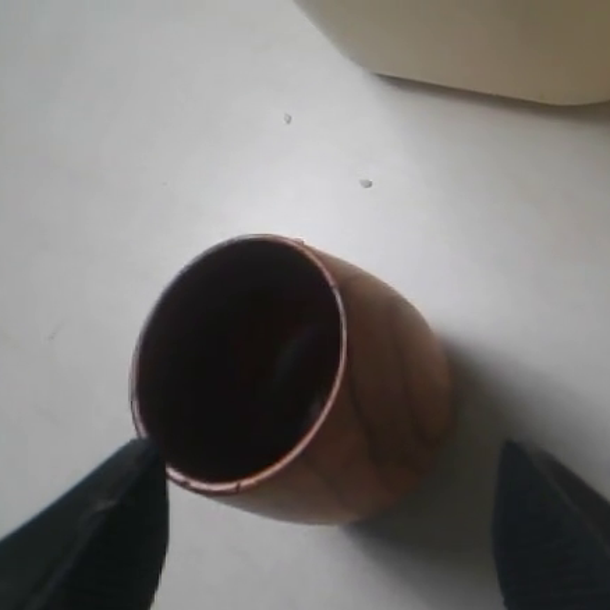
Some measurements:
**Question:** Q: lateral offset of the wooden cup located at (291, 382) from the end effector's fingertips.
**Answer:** 0.014 m left

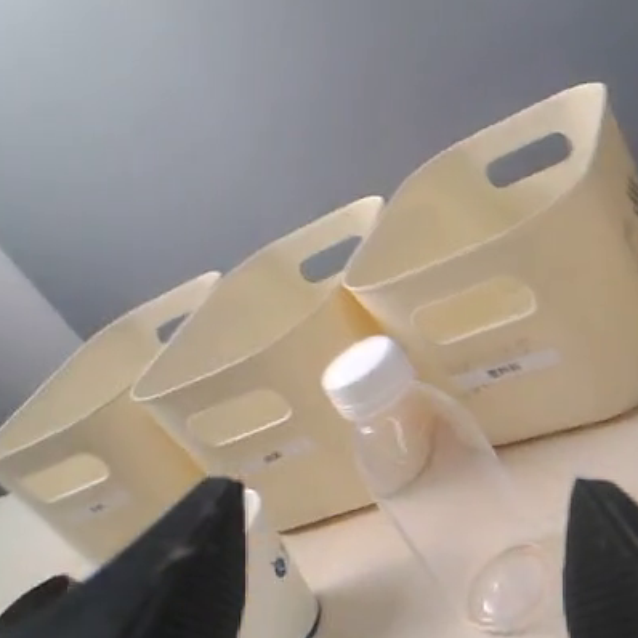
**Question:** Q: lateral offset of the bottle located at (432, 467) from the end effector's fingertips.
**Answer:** 0.012 m right

